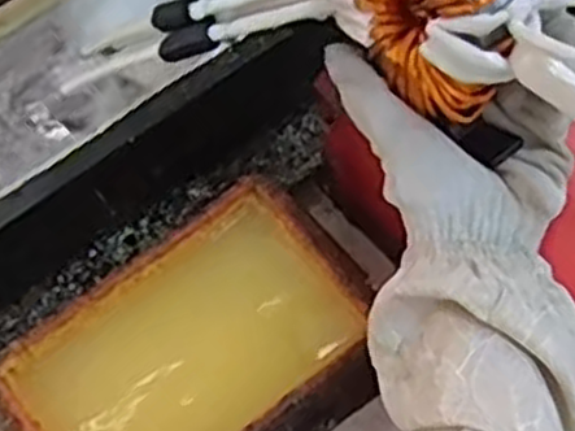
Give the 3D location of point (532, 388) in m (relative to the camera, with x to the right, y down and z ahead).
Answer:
(0.106, 0.075, 0.389)

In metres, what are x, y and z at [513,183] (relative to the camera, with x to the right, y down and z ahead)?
(0.108, -0.015, 0.439)

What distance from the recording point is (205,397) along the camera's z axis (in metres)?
0.52

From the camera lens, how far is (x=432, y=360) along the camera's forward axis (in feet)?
1.33

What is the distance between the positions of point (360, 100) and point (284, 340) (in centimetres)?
14.7

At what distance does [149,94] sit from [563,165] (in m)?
0.27

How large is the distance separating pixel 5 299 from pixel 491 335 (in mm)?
354

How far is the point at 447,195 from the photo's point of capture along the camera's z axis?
1.425ft

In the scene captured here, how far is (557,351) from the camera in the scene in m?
0.39

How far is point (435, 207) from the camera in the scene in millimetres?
435

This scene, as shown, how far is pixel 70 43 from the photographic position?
59.8cm

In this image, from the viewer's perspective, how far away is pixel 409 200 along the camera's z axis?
0.44 m

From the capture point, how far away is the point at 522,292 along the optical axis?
0.40 metres

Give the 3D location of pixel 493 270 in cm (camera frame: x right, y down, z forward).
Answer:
(9.2, 2.5, 40.6)

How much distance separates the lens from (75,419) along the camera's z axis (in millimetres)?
516
